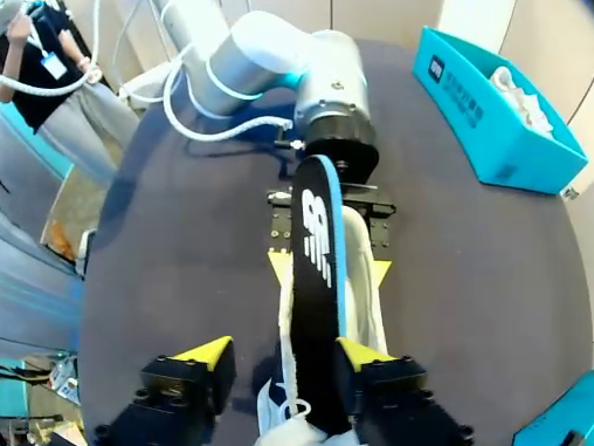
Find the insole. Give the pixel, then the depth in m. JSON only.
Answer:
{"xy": [316, 255], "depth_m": 0.155}

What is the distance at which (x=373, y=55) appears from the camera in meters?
0.54

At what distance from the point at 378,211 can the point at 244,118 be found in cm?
29.0

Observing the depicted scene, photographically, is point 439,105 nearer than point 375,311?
No

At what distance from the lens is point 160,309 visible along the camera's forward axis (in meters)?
0.25

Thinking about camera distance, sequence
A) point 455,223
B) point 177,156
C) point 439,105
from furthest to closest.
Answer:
point 439,105, point 177,156, point 455,223

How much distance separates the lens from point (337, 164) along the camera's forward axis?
210 millimetres

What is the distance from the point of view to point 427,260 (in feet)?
0.89

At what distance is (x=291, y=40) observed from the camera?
24.9cm

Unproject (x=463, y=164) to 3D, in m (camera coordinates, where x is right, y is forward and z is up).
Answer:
(0.287, 0.348, 0.109)

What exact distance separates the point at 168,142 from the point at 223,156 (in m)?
0.13

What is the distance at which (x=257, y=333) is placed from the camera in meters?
0.24

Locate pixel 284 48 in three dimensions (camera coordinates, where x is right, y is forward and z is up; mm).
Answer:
(-12, 243, 212)

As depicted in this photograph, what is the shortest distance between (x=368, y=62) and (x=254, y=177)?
455mm

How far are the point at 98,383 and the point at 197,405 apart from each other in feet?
1.02

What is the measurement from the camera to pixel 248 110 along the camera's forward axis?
413 mm

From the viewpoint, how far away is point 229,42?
22.9 centimetres

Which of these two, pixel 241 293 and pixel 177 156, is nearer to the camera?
pixel 241 293
